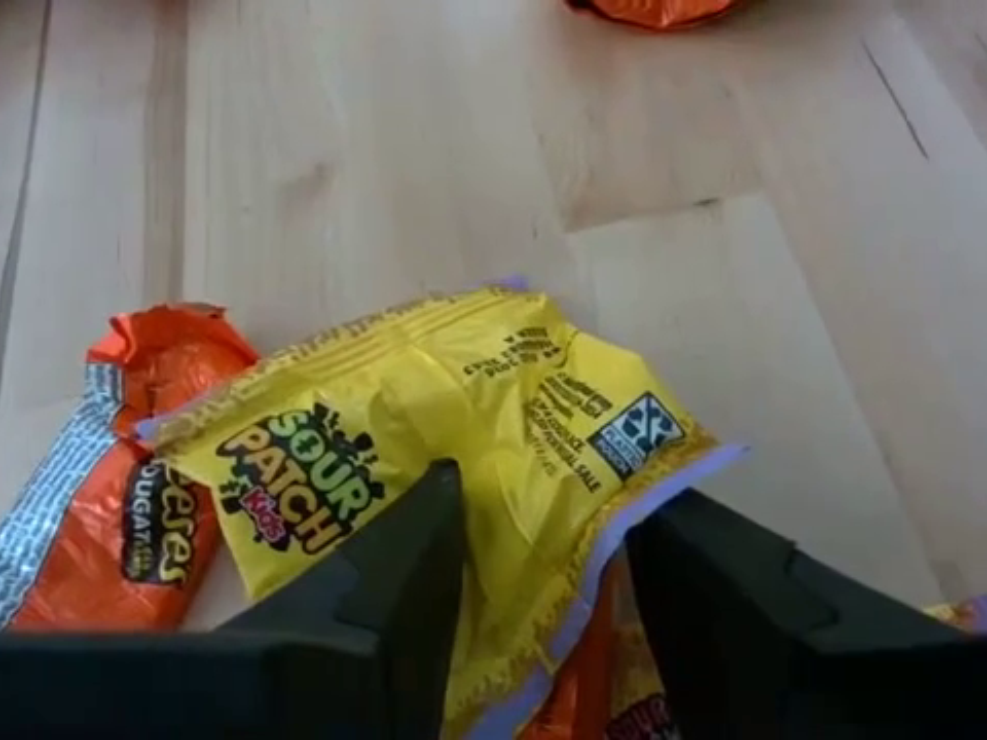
1. Left or right of the claw is the yellow candy packet at column 463, row 377?
left
2. need the TCP aimed at the yellow candy packet at column 463, row 377, camera frame up or down?
up
3. Depth of the yellow candy packet at column 463, row 377 from the viewer? Answer in centimeters. A rough figure will do.
approx. 10 cm
